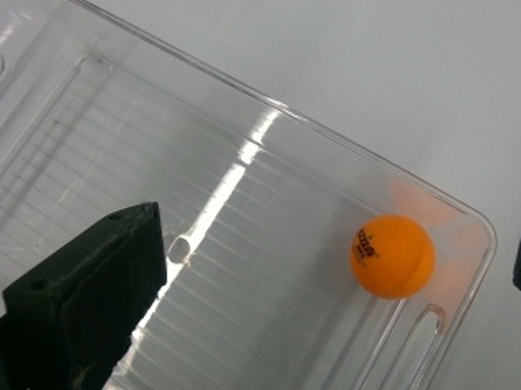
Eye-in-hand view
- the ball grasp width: 39 mm
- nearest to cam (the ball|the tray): the ball
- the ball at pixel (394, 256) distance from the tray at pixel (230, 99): 144 mm
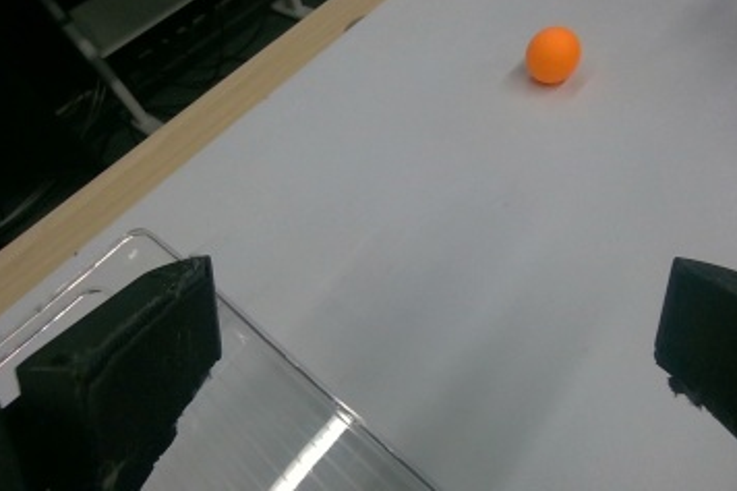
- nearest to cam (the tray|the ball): the tray
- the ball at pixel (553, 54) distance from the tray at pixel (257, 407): 312 mm
